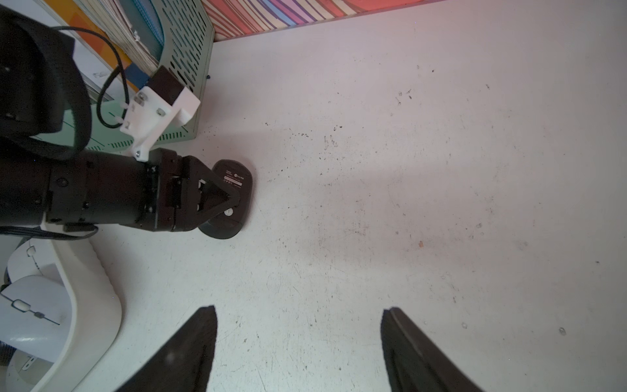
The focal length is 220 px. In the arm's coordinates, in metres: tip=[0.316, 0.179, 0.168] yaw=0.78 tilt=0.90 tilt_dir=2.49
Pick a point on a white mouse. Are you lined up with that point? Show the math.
White mouse: pixel (49, 321)
Where the gripper would land, going straight down: (330, 309)
Offset right in the picture ≈ -0.295 m
Offset up in the picture ≈ -0.012 m
Picture right, in the arm's axes = (cos(yaw), sin(yaw)) = (cos(0.78), sin(0.78)) = (0.711, 0.703)
Picture up, in the arm's axes = (-sin(yaw), cos(yaw)) = (-0.703, 0.711)
Move = offset right × picture right + offset up × picture up = -0.295 × (0.711, 0.703) + (-0.012) × (-0.703, 0.711) = (-0.201, -0.216) m
New position = tip + move = (0.316, 0.179) + (-0.201, -0.216) = (0.115, -0.037) m
Distance to move = √((-0.201)² + (-0.216)²) = 0.295 m
Lined up (within 0.02 m)? 0.295 ≥ 0.02, so no
